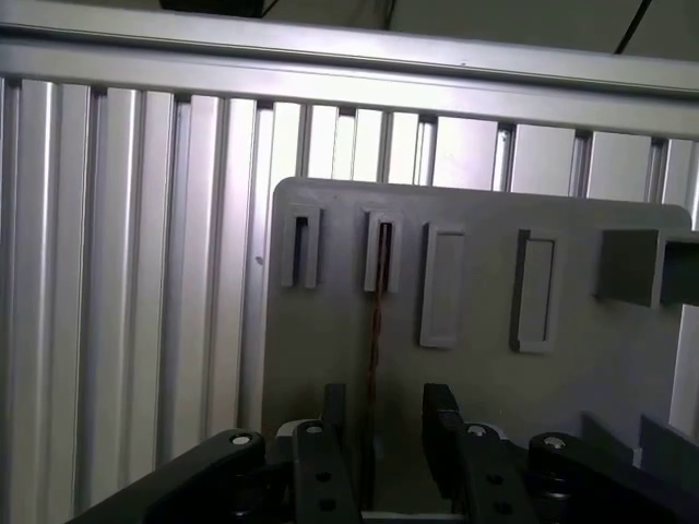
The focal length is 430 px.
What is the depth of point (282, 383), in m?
0.209
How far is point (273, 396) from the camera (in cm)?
21.0
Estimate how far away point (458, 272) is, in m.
0.203
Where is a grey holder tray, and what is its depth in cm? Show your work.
Position in the image: (498, 311)
Edge pixels: (266, 339), (674, 366)
Size in the image = sqrt((674 - 266)^2 + (366 - 339)^2) = 409 px
True size: about 20.6 cm
Depth = focal length * true size / size in the image = 430 * 20.6 / 409 = 21.7 cm
